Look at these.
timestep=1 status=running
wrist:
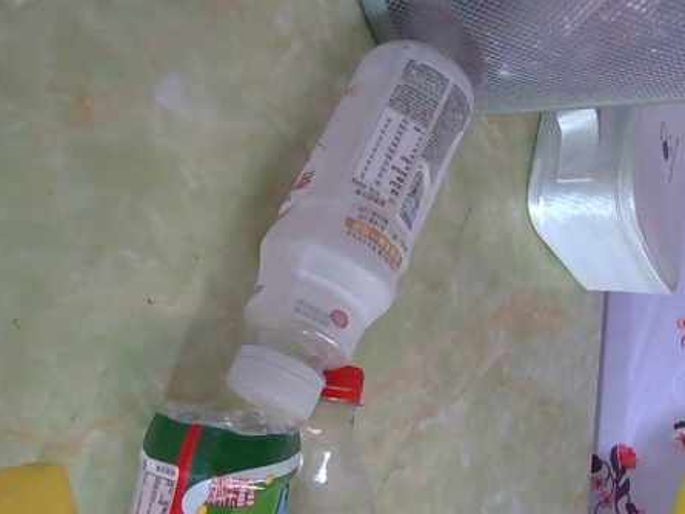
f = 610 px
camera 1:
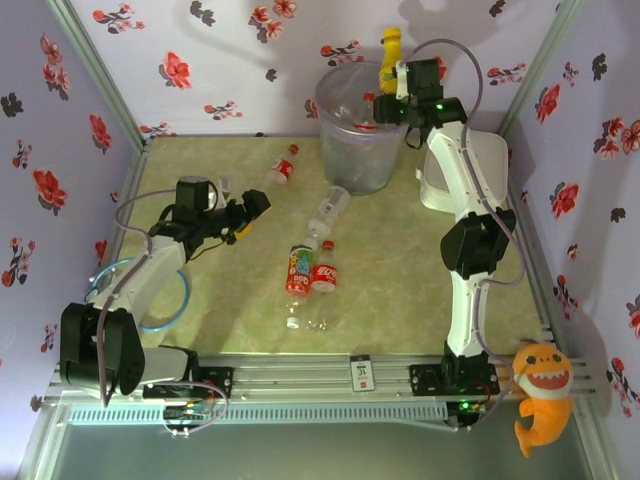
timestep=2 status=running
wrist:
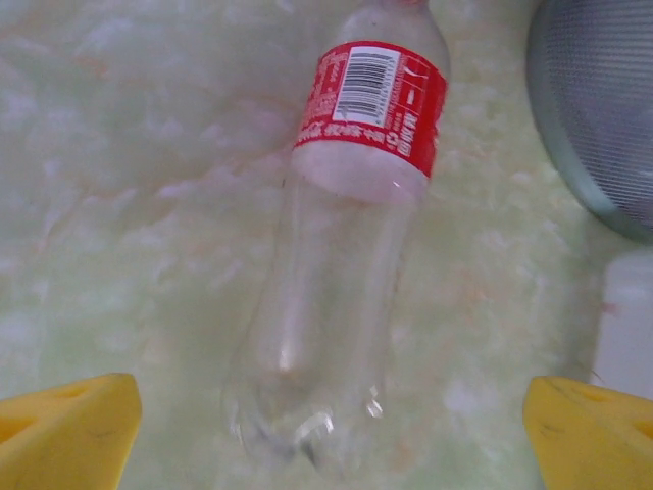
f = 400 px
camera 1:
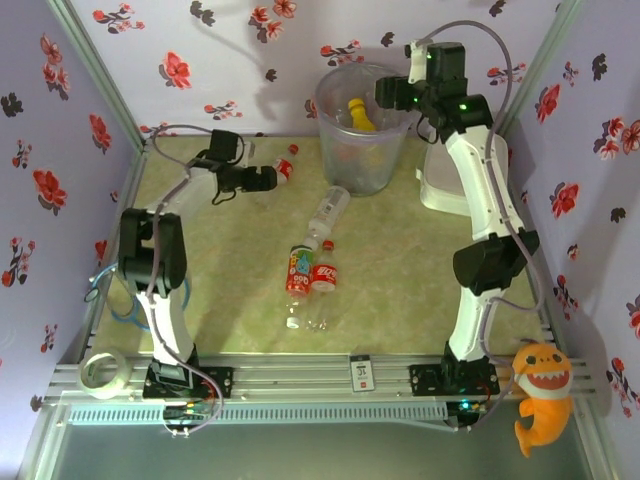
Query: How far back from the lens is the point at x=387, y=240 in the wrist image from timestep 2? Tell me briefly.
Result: Maybe 21.2 cm.
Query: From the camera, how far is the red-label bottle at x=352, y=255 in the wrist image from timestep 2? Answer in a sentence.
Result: I'd estimate 20.6 cm.
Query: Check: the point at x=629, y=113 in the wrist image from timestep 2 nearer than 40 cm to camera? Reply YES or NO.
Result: YES.
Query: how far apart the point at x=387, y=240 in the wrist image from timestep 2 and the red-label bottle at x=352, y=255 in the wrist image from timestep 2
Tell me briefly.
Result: 2.1 cm
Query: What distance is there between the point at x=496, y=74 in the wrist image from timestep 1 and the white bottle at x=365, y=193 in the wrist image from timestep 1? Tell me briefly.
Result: Somewhere around 13.2 cm.
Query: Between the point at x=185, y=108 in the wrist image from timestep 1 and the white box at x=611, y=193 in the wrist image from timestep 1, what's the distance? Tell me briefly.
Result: Best guess: 37.1 cm.
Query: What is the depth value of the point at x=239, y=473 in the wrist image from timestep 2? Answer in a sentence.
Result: The depth is 17.6 cm.
